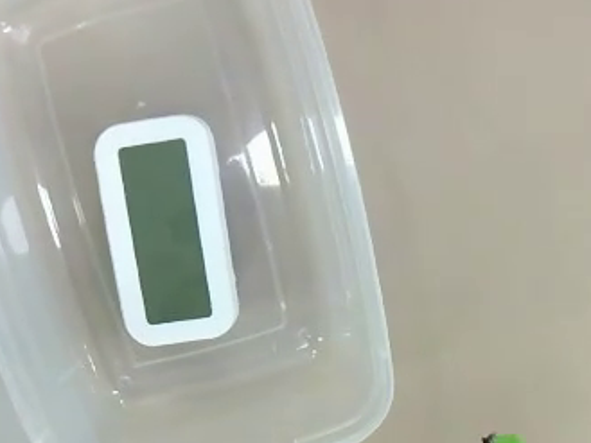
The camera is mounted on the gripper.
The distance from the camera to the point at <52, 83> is 405 millimetres.
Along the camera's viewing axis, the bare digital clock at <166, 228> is 377 millimetres out.
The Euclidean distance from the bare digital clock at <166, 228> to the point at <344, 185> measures 110 millimetres.
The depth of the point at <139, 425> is 395 millimetres.
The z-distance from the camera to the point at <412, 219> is 448 millimetres.
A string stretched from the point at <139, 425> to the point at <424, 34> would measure 324 millimetres.
